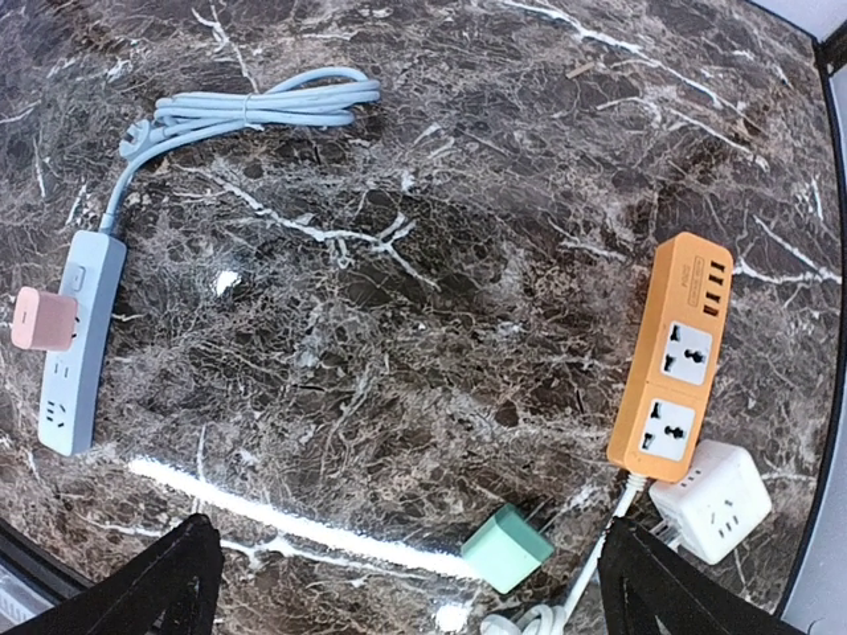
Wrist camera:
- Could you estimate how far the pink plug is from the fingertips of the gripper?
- Distance from the claw tips to the pink plug is estimated at 30.2 cm.
